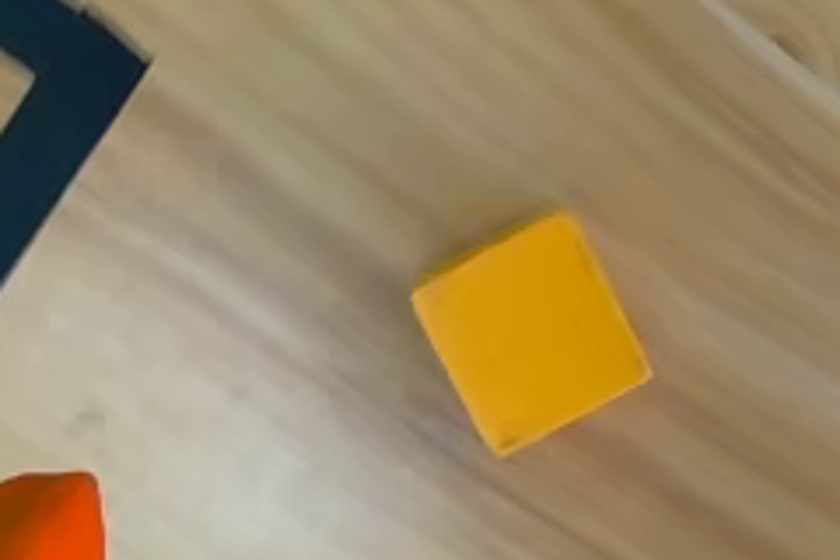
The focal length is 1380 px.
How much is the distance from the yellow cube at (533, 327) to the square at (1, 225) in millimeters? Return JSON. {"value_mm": 131}
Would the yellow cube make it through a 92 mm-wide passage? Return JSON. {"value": true}
